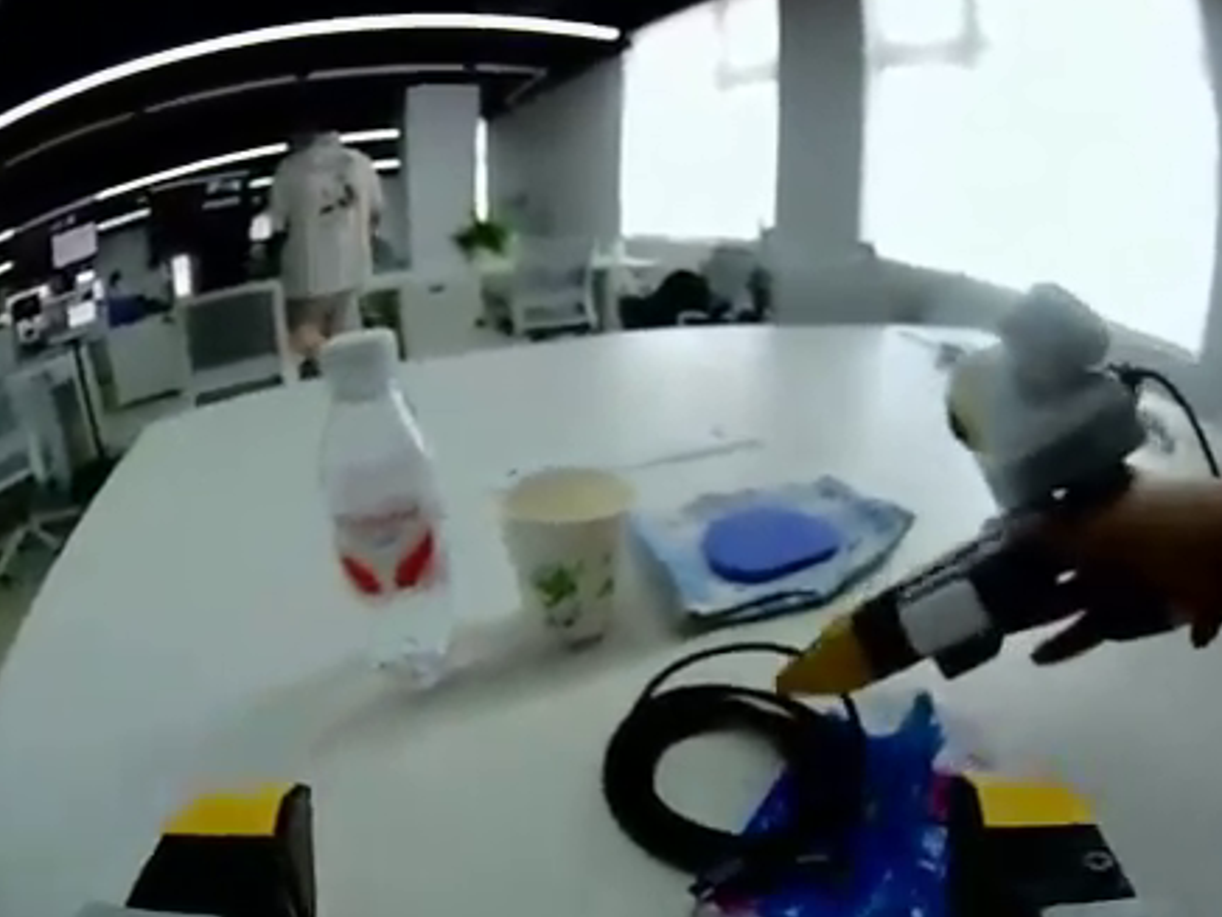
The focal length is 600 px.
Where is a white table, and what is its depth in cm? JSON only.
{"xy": [133, 688], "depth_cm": 27.0}
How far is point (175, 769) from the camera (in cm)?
22.7
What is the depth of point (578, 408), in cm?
70.4
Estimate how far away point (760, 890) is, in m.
0.18
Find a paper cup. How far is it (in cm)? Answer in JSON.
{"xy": [567, 553], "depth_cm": 29.4}
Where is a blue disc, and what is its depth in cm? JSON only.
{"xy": [777, 539], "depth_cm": 40.8}
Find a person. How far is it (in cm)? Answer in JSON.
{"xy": [323, 211], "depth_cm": 201.3}
